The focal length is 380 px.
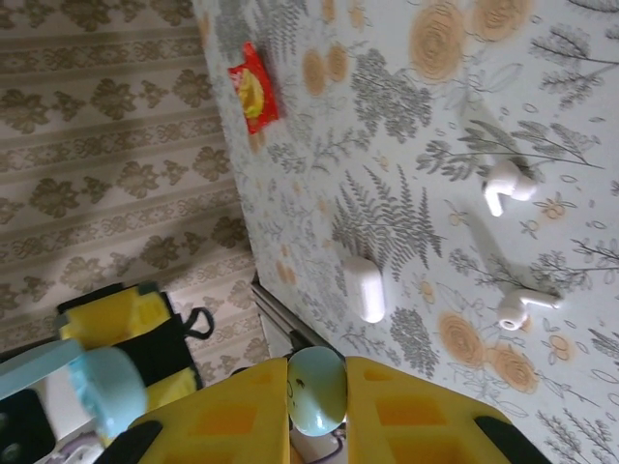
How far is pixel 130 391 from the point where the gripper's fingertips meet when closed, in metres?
0.11

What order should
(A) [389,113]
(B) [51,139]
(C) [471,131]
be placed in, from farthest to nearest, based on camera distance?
(B) [51,139] → (A) [389,113] → (C) [471,131]

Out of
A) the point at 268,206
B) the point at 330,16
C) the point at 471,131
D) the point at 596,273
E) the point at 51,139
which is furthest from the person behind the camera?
the point at 51,139

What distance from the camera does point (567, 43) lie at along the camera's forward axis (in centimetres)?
15.4

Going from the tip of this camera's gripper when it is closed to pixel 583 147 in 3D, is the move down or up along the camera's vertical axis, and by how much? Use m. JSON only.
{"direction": "up", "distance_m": 0.072}

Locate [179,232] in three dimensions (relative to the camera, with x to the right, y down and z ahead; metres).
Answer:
(-0.259, 0.002, 0.735)

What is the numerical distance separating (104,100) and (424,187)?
2.010 ft

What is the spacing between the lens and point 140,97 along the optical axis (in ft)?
2.18

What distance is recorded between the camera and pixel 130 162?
0.68 meters

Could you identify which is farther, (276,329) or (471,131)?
(276,329)

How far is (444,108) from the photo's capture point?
0.22 meters

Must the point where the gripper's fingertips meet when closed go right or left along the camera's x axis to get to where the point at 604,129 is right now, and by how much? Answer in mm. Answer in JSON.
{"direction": "right", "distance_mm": 117}

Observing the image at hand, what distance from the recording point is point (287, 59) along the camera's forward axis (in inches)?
14.64

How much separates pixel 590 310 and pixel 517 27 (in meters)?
0.14

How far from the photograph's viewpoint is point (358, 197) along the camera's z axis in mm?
332

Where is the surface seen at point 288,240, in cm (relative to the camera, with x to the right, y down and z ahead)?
(-3.2, 1.2, 52.1)

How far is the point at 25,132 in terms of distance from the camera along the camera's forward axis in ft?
1.97

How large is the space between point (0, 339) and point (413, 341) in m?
0.69

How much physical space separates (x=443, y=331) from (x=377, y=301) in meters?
0.07

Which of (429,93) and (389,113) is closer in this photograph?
(429,93)

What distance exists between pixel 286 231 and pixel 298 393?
43.6 centimetres

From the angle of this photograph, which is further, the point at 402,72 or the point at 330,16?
the point at 330,16

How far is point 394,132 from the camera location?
265 millimetres

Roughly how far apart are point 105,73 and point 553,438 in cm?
75.4

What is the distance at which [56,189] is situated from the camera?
0.63 meters

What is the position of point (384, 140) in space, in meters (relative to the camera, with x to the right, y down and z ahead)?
(0.053, -0.067, 0.278)

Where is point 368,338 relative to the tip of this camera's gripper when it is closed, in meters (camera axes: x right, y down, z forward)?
(0.057, 0.076, 0.301)
